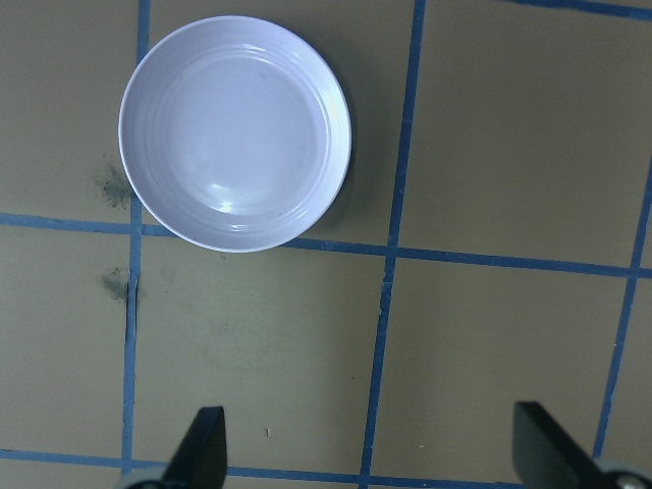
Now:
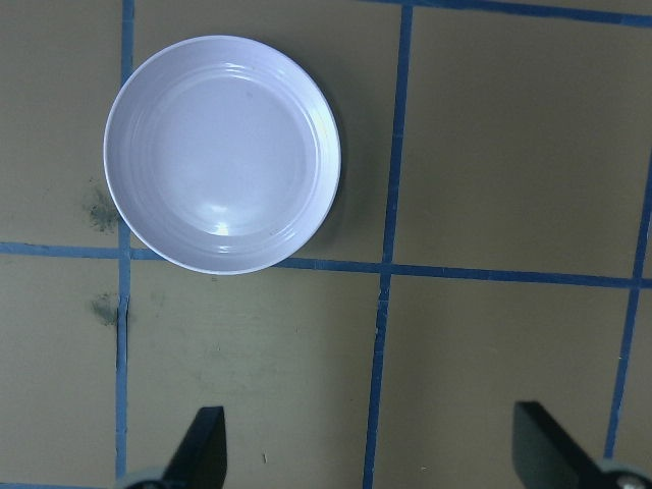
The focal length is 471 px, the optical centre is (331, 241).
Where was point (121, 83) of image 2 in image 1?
[137, 60]
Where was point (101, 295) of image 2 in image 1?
[112, 270]
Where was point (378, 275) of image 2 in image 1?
[384, 258]
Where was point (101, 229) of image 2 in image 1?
[113, 205]
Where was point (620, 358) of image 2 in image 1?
[616, 345]
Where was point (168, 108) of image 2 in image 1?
[183, 87]
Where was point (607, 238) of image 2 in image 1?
[607, 228]
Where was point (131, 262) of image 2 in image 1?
[143, 238]
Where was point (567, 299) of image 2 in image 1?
[567, 286]
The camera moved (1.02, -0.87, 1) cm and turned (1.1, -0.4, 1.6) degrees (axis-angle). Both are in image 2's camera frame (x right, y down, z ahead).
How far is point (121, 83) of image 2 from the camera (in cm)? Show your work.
Match in image 1: (137, 60)
Lens distortion: small
Without the rotation = (137, 60) rotated by (-1.1, 0.4, -1.6) degrees = (137, 76)
Parallax in x = 137 - 121 = 16 px
Pixels from centre = 137 - 331 = -194 px
Depth = (focal length · move right - pixels from centre · move ahead) / parallax = (471 · 1.02 - (-194) · 1) / 16 = (480.42 - (-194)) / 16 = 674.42 / 16 = 42.2 cm
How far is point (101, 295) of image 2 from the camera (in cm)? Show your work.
Match in image 1: (112, 270)
Lens distortion: small
Without the rotation = (112, 270) rotated by (-1.1, 0.4, -1.6) degrees = (117, 285)
Parallax in x = 117 - 101 = 16 px
Pixels from centre = 117 - 331 = -214 px
Depth = (focal length · move right - pixels from centre · move ahead) / parallax = (471 · 1.02 - (-214) · 1) / 16 = (480.42 - (-214)) / 16 = 694.42 / 16 = 43.4 cm
